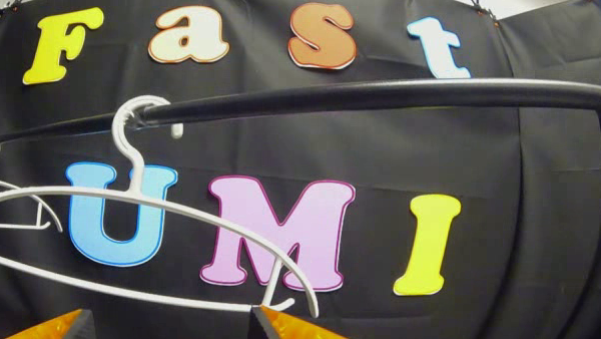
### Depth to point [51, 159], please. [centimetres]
69.1

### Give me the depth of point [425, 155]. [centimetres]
78.8

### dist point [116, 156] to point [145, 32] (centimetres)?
44.6

